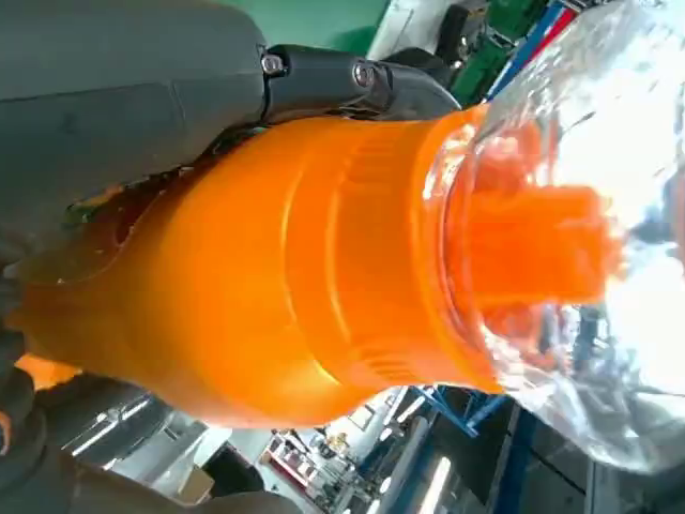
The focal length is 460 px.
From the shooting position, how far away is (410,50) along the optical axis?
82.3 centimetres

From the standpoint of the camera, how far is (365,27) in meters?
0.676

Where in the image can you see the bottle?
(293, 268)

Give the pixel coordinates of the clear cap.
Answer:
(613, 214)

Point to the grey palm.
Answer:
(47, 161)

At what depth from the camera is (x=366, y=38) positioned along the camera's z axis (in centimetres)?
70.0

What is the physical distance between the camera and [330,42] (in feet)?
2.051
